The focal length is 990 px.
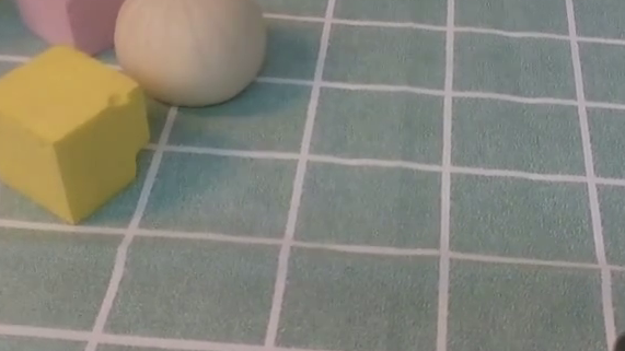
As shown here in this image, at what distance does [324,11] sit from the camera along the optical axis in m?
0.40

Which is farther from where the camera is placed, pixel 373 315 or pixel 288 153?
pixel 288 153

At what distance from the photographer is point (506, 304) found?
0.29 m

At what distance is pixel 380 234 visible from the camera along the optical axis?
1.020 feet

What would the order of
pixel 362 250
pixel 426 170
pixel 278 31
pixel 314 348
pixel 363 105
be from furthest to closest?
pixel 278 31
pixel 363 105
pixel 426 170
pixel 362 250
pixel 314 348

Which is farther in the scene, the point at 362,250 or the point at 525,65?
the point at 525,65

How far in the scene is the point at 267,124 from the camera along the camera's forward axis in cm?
35.0

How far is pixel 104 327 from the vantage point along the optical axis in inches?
11.30

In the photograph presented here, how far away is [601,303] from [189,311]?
121mm

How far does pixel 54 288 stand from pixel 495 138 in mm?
154

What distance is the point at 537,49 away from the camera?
0.38m

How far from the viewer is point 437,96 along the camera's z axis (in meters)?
0.36

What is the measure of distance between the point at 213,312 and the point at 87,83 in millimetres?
81

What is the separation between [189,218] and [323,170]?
0.05 meters

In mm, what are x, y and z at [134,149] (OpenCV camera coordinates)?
(-57, -8, 321)

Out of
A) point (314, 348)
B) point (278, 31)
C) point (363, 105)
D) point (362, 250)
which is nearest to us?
point (314, 348)

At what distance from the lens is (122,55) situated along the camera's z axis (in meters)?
0.35

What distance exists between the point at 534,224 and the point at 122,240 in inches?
5.10

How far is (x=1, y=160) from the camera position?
1.054 ft

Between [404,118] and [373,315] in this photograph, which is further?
[404,118]

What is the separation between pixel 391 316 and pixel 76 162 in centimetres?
10.5

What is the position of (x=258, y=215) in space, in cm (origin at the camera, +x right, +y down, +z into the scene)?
(-1.7, 1.3, 31.8)

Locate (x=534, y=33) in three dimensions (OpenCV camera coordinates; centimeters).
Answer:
(8.8, -5.6, 38.8)
